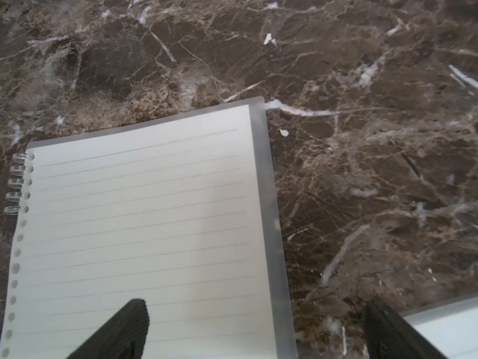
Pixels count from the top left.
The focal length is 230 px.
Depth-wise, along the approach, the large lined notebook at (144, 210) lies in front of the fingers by 2.8 inches.
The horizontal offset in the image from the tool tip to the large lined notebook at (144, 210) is 3.0 inches to the left.
